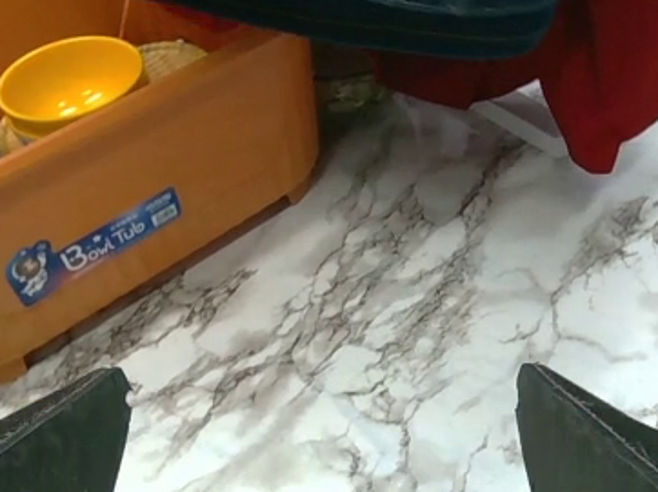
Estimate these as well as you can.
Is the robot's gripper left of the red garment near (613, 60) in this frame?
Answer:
Yes.
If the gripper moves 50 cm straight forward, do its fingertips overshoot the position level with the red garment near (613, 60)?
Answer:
Yes.
